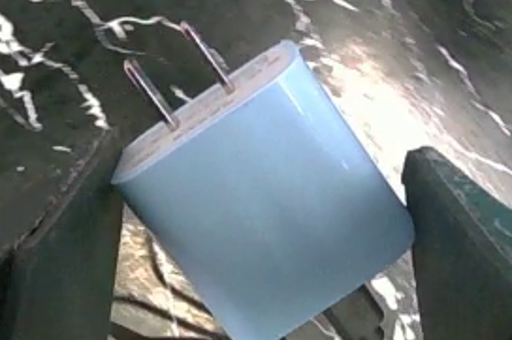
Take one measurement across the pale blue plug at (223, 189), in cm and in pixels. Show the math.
Physical size ~ 3.9 cm
Endpoints: (154, 236), (337, 113)
Apparent size = sqrt((337 - 154)**2 + (236 - 113)**2) = 220 px
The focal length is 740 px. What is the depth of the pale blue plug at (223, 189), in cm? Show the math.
Depth = focal length * physical size / apparent size = 740 * 3.9 / 220 = 13.1 cm
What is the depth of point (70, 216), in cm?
10.2
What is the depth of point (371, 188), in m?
0.132
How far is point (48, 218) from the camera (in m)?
0.098
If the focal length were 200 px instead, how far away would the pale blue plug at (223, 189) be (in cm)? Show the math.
Depth = focal length * physical size / apparent size = 200 * 3.9 / 220 = 3.5 cm
